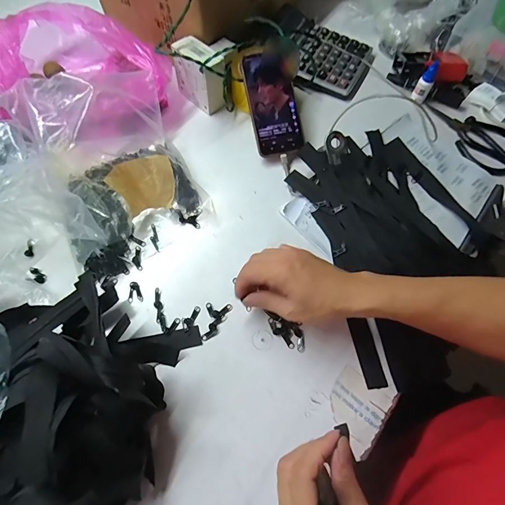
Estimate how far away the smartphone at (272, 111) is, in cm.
52.5
